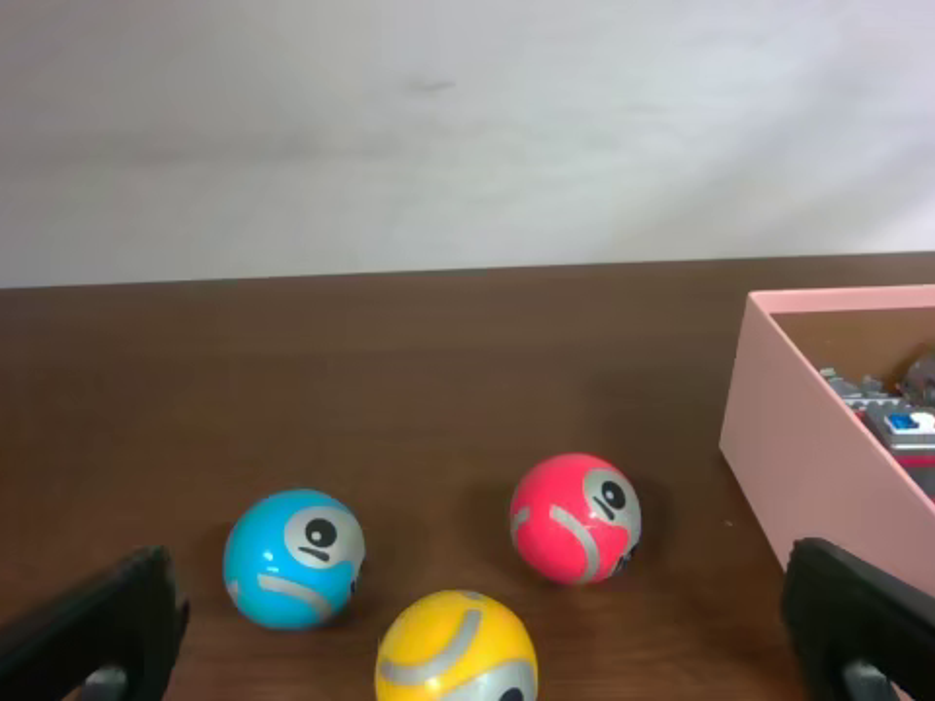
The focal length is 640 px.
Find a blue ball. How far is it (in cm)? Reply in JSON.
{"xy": [295, 555], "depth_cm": 25.1}
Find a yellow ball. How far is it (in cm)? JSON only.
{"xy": [454, 649], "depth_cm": 20.9}
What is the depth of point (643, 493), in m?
0.352
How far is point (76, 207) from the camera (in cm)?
58.9
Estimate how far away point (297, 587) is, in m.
0.250
